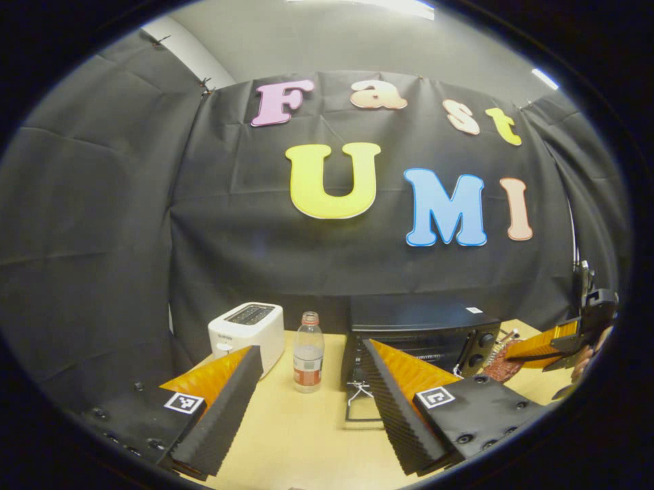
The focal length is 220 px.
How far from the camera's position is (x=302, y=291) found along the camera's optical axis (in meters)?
0.77

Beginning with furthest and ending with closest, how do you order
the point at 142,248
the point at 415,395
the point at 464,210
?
the point at 464,210
the point at 142,248
the point at 415,395

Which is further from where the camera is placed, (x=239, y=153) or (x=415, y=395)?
(x=239, y=153)

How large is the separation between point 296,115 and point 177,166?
1.943 feet

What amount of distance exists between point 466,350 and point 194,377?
52.8cm

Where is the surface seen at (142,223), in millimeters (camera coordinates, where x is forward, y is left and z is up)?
(565, 648, 93)

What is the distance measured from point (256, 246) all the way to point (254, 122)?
0.66 metres

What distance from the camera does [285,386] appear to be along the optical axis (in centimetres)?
42.4

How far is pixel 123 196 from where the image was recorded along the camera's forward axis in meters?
0.48

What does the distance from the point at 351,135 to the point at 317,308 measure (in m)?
0.78

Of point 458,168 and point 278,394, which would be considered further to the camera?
point 458,168

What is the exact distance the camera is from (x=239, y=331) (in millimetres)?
407

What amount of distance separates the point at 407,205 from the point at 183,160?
1.00 m

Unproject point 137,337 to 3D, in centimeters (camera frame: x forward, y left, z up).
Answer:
(47.8, 65.8, -37.4)

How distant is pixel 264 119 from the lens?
0.82 meters

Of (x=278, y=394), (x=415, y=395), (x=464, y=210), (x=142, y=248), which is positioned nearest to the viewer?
(x=415, y=395)

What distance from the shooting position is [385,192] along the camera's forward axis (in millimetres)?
755

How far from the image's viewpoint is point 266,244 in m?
0.77

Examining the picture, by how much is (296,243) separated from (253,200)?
25.3 cm

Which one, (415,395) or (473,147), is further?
(473,147)

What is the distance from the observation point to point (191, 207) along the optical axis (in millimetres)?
779

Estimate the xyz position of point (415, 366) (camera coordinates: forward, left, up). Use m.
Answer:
(0.098, -0.052, -0.077)

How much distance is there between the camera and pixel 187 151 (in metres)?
0.79
